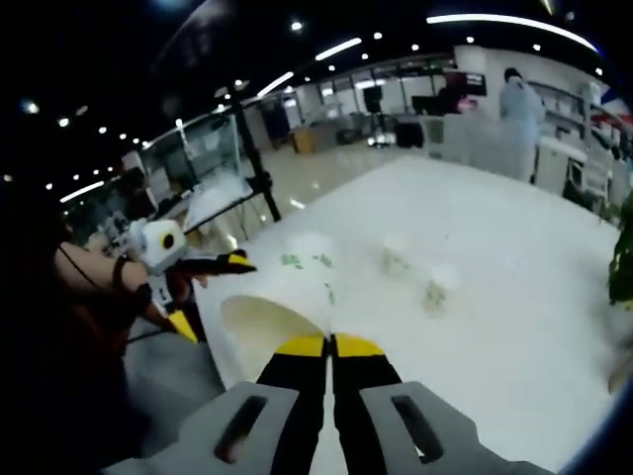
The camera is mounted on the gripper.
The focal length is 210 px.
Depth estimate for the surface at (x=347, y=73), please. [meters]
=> 4.077 meters
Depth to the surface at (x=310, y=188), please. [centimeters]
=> 316.6 centimeters
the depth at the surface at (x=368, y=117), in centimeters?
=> 462.4 centimeters
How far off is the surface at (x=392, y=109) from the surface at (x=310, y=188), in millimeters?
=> 3359 millimeters
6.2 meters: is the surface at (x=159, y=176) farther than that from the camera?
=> no
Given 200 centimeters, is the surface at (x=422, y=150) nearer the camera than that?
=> no
